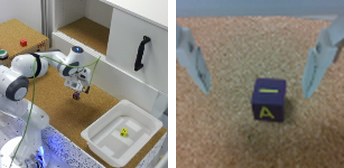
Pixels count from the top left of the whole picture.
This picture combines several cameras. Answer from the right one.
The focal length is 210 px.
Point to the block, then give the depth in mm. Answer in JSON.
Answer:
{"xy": [269, 101], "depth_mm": 213}

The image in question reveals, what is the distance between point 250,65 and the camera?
11.57 inches

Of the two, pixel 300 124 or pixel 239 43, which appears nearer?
pixel 300 124

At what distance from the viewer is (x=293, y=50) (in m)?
0.31

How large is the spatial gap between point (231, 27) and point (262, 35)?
58 millimetres

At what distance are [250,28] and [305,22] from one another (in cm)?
8.8

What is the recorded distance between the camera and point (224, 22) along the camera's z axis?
354 mm

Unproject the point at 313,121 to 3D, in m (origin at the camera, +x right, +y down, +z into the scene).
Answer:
(0.057, 0.041, 0.234)

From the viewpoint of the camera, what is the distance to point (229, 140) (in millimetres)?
227

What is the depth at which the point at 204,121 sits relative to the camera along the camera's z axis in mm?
243

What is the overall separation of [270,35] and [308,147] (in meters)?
0.18

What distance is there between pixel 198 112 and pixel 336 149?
157mm

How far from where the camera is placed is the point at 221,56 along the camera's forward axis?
307 millimetres

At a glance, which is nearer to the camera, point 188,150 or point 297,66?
point 188,150

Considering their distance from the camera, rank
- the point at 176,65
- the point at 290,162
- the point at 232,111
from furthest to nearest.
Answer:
the point at 176,65, the point at 232,111, the point at 290,162

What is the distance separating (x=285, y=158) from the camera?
21.0 cm

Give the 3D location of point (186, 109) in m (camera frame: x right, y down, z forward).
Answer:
(-0.090, 0.030, 0.255)

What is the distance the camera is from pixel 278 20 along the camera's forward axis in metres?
0.35
